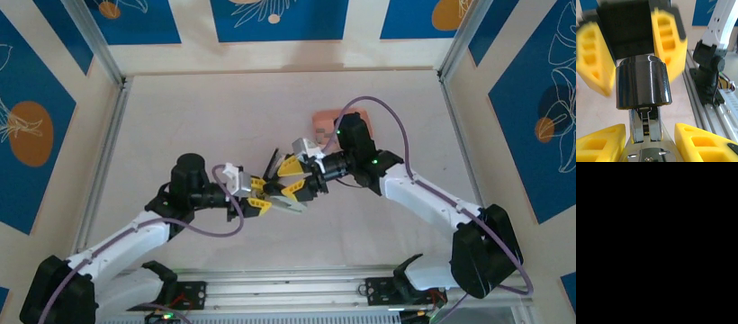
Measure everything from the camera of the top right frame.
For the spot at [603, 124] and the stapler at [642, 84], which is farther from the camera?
That's the spot at [603, 124].
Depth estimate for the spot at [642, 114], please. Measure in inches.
Somewhere near 2.5 in.
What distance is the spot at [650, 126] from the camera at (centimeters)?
Roughly 6.4 cm.
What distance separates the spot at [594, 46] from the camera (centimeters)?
That's 11.0 cm.
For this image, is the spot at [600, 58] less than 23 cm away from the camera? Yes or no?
yes
